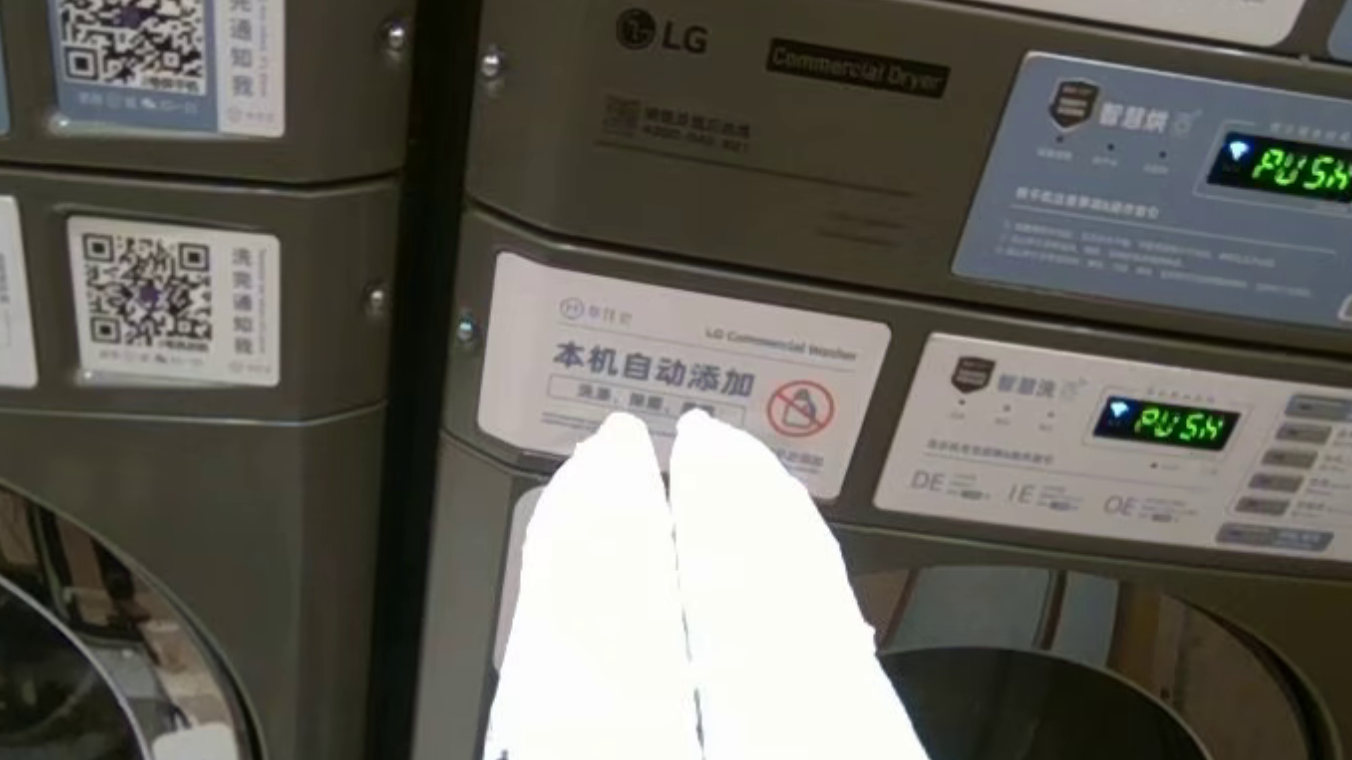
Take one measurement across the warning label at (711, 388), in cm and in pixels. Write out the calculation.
Physical span ≈ 18.8 cm
Edges: (487, 345), (861, 417)
Span in the image = √((861 − 487)² + (417 − 345)²) = 381 px
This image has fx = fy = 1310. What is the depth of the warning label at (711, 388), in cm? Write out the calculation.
Depth = focal length × physical span ÷ span in the image = 1310 × 18.8 ÷ 381 = 64.6 cm
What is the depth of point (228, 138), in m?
0.592
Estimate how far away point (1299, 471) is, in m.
0.665
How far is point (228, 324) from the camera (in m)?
0.650
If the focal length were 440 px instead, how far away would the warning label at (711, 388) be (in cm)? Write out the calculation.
Depth = focal length × physical span ÷ span in the image = 440 × 18.8 ÷ 381 = 21.7 cm
